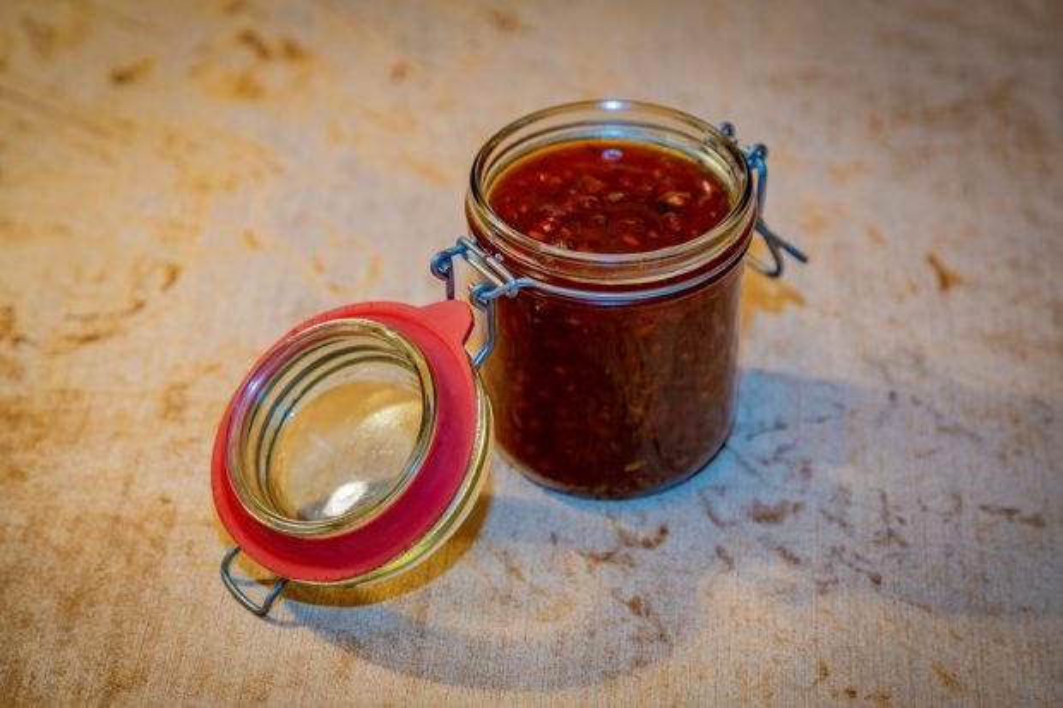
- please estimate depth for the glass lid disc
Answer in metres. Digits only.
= 0.485
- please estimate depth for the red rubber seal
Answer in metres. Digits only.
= 0.438
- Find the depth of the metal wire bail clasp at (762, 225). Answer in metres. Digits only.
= 0.506
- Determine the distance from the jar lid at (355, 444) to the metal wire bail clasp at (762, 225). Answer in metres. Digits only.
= 0.143
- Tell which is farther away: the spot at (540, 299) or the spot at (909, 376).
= spot at (909, 376)
